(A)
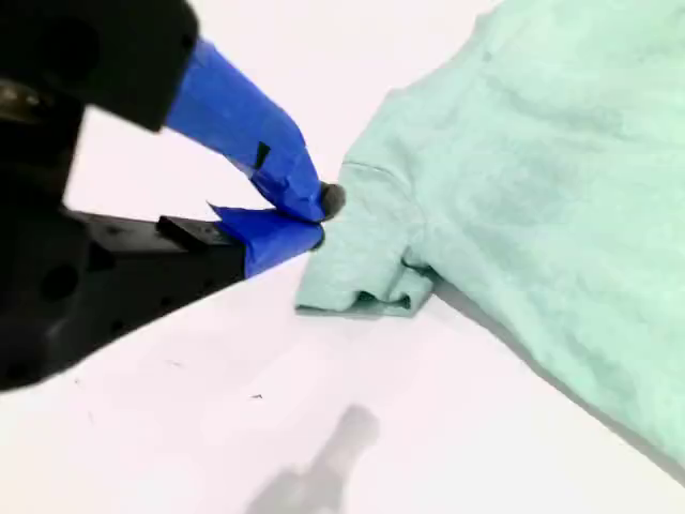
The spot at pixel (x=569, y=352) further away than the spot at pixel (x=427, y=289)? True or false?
False
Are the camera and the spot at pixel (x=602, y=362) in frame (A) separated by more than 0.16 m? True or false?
False
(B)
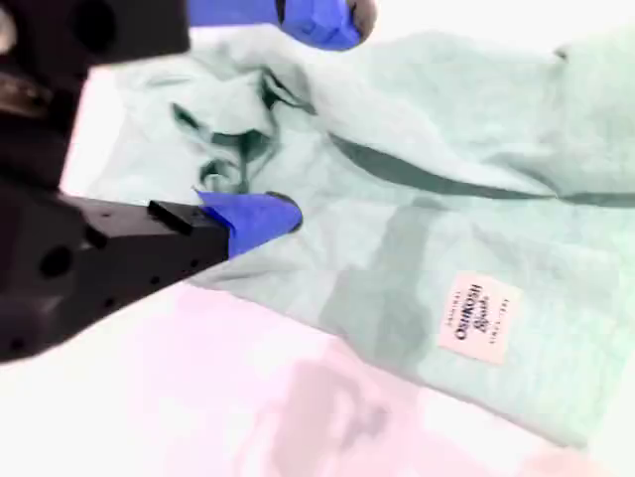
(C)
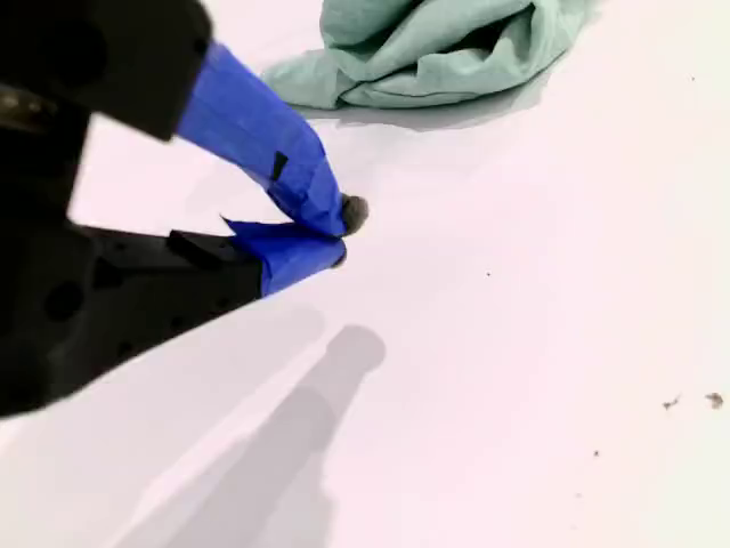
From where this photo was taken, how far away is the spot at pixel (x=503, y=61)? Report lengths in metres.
0.150 m
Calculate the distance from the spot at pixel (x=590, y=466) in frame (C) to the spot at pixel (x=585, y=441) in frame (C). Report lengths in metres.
0.005 m
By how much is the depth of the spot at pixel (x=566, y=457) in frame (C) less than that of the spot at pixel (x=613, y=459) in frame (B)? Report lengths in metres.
0.024 m
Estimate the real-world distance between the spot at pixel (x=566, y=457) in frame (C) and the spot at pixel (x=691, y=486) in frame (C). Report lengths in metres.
0.020 m
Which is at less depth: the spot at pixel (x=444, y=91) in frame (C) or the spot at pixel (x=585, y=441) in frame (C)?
The spot at pixel (x=585, y=441) in frame (C)
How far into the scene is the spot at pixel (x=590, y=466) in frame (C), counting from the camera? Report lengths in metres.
0.082 m
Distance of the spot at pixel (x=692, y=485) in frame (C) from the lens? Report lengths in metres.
0.076 m
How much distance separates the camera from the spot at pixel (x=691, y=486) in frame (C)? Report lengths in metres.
0.076 m
